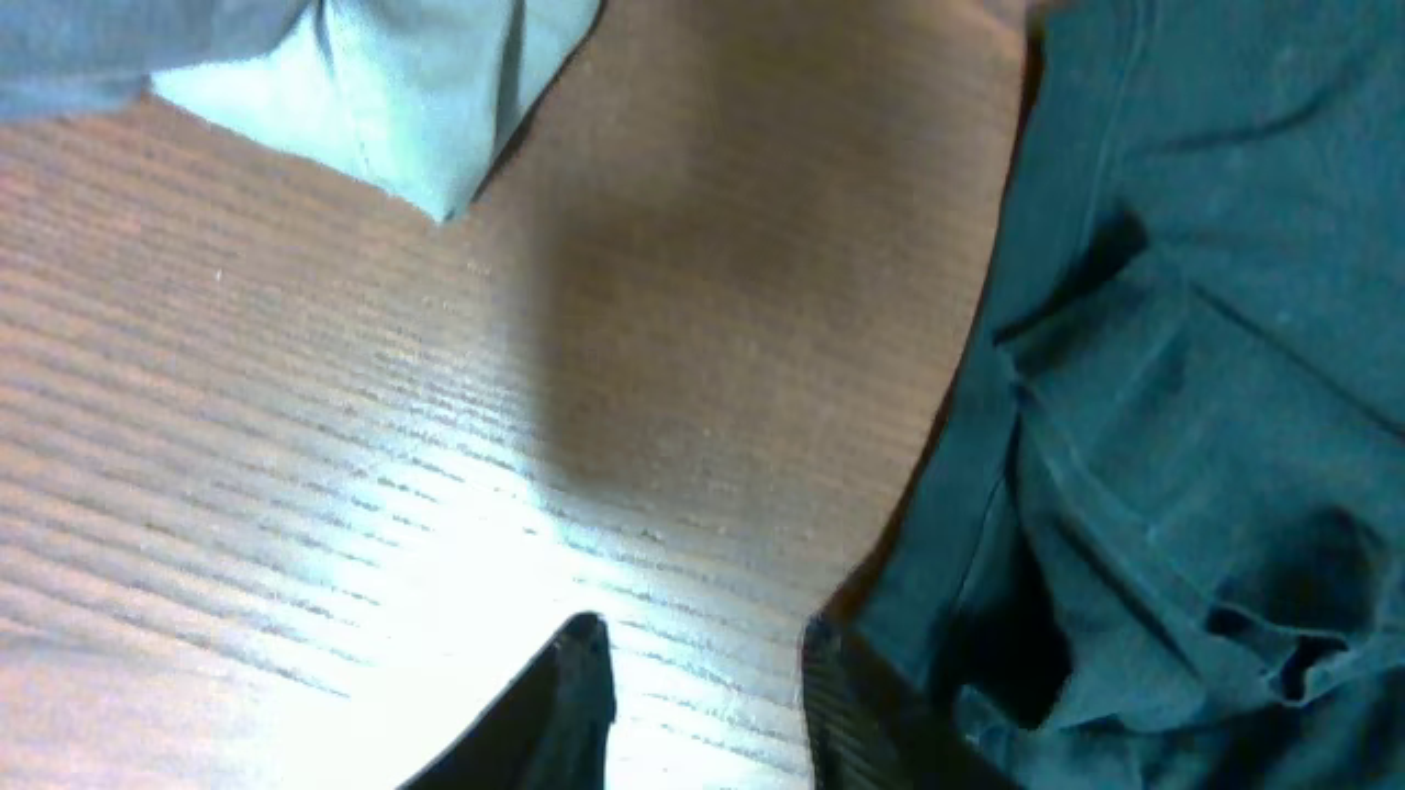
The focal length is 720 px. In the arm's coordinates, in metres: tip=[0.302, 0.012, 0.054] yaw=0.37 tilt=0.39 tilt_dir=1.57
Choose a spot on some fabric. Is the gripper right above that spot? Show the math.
Fabric: at (1138, 600)
Where the gripper would land: (660, 517)
Offset right in the image ≈ 0.118 m
Offset up in the image ≈ -0.023 m
Image right, in the arm's axes = (cos(yaw), sin(yaw)) = (cos(0.37), sin(0.37)) = (0.932, 0.362)
Image up, in the arm's axes = (-sin(yaw), cos(yaw)) = (-0.362, 0.932)
Move = offset right * image right + offset up * image up = 0.118 * (0.932, 0.362) + (-0.023) * (-0.362, 0.932) = (0.118, 0.021) m
Goal = tip + move = (0.302, 0.012) + (0.118, 0.021) = (0.420, 0.033) m
Distance to move = sqrt(0.118^2 + 0.021^2) = 0.120 m
Lined up (within 0.02 m)? 0.120 >= 0.02, so no
